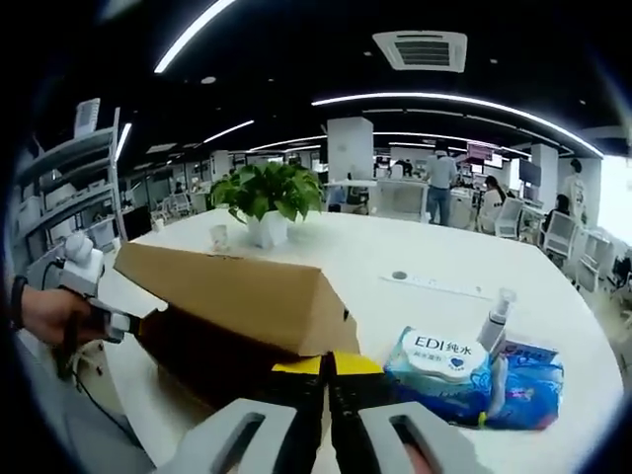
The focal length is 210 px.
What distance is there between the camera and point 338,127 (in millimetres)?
4816

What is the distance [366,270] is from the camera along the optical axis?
53.9 cm

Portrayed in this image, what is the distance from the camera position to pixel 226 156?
5239 millimetres

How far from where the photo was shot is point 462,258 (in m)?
0.575

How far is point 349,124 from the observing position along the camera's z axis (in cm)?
473.8

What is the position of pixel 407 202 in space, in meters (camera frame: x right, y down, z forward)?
(0.722, -0.461, 1.736)

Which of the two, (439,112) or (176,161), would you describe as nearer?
(439,112)

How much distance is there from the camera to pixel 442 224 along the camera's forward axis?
257.9 cm

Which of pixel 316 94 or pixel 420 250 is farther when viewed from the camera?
pixel 316 94

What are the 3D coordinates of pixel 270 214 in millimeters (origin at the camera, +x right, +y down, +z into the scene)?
(-186, -130, 659)

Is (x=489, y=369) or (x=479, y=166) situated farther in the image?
(x=479, y=166)

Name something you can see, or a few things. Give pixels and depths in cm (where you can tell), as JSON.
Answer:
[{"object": "wipes pack", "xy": [439, 360], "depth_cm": 18.6}, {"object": "shoe box", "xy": [227, 296]}]

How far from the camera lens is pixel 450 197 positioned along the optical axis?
7.981 feet

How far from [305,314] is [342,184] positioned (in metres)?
3.745

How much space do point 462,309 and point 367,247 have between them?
38.2cm

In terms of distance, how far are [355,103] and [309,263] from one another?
497.7 centimetres

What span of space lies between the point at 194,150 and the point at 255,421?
264.42 inches

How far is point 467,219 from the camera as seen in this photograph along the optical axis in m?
2.562
